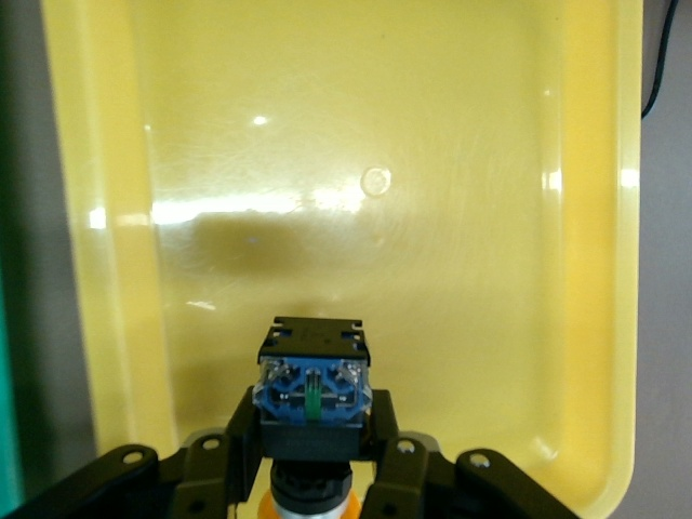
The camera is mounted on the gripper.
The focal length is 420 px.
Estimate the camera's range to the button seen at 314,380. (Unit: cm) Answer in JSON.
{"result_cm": 13.2}
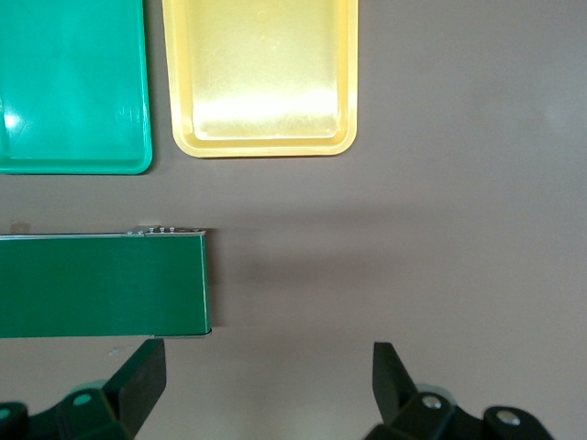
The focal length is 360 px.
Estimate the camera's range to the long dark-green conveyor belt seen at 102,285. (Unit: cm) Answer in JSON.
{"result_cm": 50.3}
